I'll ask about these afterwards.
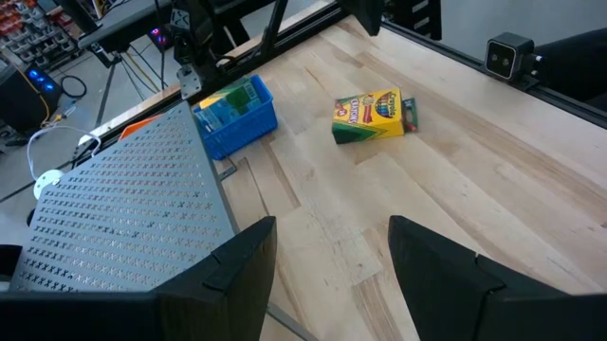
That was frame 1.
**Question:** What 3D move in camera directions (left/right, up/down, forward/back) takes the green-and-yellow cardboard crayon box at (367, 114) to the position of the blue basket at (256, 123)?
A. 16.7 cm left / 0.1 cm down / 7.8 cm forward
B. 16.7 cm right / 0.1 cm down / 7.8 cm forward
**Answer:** A.

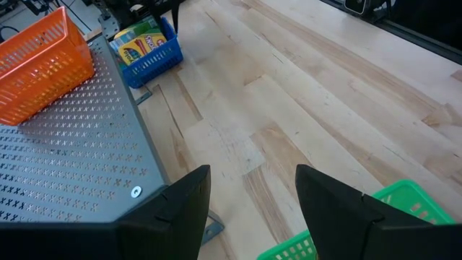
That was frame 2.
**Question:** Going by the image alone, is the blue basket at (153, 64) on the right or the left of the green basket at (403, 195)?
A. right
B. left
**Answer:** B.

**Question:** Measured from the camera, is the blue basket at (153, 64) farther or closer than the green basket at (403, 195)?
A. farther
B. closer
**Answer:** A.

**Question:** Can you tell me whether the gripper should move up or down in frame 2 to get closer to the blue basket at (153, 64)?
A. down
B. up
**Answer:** B.

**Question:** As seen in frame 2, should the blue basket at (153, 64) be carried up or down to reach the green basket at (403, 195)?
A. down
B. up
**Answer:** A.

